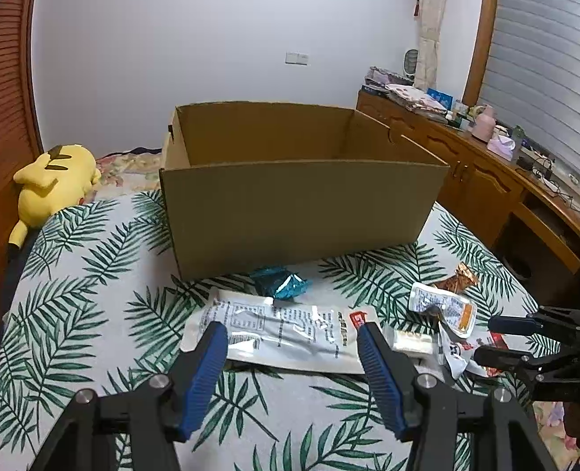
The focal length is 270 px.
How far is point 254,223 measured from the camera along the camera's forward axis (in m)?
0.236

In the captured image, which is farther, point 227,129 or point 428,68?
point 428,68

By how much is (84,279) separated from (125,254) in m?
0.059

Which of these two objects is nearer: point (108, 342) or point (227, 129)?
point (108, 342)

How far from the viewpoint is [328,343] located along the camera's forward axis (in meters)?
0.204

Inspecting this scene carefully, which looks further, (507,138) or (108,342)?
(507,138)

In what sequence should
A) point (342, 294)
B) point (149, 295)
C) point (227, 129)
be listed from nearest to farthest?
point (149, 295) < point (342, 294) < point (227, 129)

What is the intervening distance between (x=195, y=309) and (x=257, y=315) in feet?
0.205

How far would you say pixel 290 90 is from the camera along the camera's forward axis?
187.0cm

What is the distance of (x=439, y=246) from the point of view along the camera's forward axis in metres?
0.356

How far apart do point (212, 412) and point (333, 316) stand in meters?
0.135

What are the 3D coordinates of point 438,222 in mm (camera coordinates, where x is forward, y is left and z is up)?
(410, -249, 25)

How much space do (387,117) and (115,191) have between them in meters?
1.791

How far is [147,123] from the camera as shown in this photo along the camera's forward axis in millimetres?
1629

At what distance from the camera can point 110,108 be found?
1.431m

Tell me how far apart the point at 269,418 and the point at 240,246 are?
0.151m

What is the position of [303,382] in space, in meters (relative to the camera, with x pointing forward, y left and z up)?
(0.189, -0.010, -0.114)

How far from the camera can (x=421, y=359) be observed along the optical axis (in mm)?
210

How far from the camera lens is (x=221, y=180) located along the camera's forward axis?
19.7 cm

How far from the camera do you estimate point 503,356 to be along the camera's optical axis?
15.2cm

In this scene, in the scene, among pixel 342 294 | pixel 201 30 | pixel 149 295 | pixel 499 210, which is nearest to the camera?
pixel 149 295

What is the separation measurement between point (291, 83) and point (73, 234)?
194.6 cm

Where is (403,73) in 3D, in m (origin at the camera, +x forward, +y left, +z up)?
(1.960, -0.991, 1.463)
